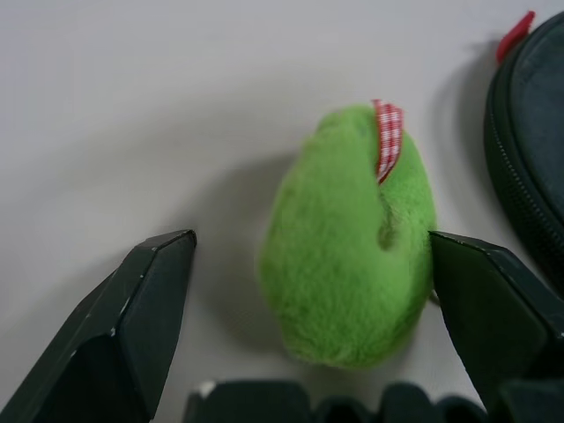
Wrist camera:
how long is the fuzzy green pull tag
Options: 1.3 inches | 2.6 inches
2.6 inches
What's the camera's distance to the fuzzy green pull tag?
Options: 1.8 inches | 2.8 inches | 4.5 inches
2.8 inches
